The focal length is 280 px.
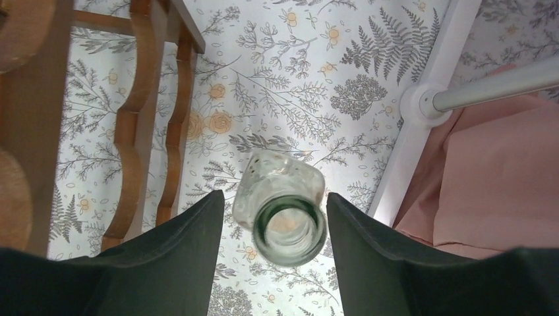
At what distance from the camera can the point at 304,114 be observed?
0.366 m

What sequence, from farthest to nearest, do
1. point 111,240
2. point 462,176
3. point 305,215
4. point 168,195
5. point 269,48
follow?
1. point 269,48
2. point 168,195
3. point 462,176
4. point 111,240
5. point 305,215

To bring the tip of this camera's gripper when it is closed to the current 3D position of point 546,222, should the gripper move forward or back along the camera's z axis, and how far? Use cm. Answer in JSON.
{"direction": "forward", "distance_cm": 3.8}

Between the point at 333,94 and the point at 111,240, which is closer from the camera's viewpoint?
the point at 111,240

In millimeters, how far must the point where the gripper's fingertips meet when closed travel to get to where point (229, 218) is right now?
234

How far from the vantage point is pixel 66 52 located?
130 mm

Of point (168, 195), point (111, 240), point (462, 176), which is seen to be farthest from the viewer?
point (168, 195)

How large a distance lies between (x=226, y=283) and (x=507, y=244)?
307 millimetres

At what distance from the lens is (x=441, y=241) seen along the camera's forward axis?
0.271 metres

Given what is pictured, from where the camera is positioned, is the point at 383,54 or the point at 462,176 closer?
the point at 462,176

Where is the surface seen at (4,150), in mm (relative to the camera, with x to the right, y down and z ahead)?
(-103, -4, 105)

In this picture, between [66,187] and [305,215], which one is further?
[66,187]

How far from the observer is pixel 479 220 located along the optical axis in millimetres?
237

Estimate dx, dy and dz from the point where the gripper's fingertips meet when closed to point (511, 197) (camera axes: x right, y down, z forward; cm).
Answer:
(18.1, 1.0, 6.8)

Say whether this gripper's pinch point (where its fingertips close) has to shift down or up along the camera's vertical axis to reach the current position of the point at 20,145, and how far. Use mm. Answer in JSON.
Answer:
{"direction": "up", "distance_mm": 25}

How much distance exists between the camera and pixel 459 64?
37.5 cm

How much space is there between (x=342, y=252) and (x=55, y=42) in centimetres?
15.2

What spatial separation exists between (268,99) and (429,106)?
0.197 metres

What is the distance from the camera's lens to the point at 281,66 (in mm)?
361

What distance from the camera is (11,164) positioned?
10.9cm

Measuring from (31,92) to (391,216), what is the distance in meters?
0.359

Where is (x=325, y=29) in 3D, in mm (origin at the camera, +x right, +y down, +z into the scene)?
(58, -170, 362)

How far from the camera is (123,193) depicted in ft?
0.748

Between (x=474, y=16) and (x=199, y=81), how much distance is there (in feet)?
1.175

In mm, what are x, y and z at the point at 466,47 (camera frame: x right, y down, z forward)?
(247, -152, 374)

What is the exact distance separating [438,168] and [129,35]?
0.407 meters

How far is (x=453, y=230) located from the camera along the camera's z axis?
0.860 feet
